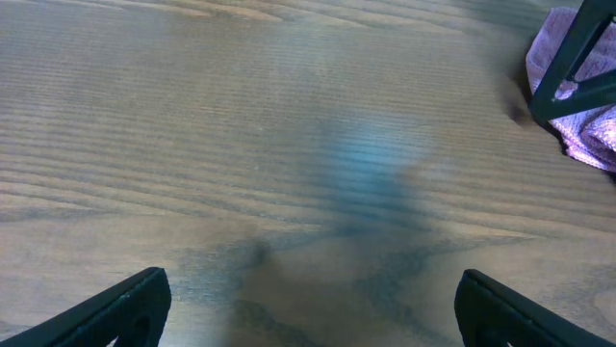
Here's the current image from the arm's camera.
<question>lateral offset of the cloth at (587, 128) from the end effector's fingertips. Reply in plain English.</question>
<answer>Best guess: 18.6 cm right.</answer>
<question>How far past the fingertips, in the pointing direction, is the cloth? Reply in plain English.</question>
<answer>Roughly 12.9 cm.</answer>
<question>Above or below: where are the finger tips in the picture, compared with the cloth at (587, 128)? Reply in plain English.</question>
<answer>In the picture, the finger tips are below the cloth at (587, 128).</answer>
